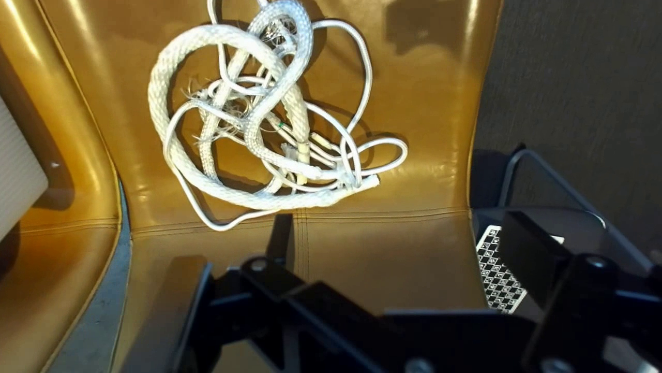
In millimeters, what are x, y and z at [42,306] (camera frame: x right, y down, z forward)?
(-289, 120, 382)

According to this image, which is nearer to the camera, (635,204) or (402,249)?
(402,249)

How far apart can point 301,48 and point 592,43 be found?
1.197 meters

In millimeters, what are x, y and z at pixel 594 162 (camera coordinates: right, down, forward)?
(957, -88, 1377)

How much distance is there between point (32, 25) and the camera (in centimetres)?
36.4

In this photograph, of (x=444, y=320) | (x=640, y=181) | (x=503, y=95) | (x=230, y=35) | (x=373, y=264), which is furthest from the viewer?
(x=640, y=181)

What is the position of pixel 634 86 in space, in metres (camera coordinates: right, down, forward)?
(0.992, -0.327, 1.240)

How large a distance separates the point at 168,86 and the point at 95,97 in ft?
0.257

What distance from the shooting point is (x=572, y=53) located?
3.872 ft

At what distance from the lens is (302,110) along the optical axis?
407 mm

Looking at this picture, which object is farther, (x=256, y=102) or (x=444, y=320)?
(x=256, y=102)

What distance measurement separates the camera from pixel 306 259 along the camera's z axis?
1.469ft

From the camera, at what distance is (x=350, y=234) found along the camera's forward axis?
0.463m

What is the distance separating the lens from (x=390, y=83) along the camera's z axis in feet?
1.360

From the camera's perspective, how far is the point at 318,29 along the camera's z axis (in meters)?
0.384

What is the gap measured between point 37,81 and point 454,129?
45.0cm

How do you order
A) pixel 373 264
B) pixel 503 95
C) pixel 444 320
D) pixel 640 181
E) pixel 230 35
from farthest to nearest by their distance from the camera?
pixel 640 181
pixel 503 95
pixel 373 264
pixel 230 35
pixel 444 320

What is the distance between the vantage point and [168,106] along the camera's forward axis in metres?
0.416

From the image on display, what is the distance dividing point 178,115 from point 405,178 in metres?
0.272

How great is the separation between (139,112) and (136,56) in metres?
0.060

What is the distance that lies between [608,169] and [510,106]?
1.595 feet

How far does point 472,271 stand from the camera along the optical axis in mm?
430

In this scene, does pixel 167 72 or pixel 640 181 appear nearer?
pixel 167 72
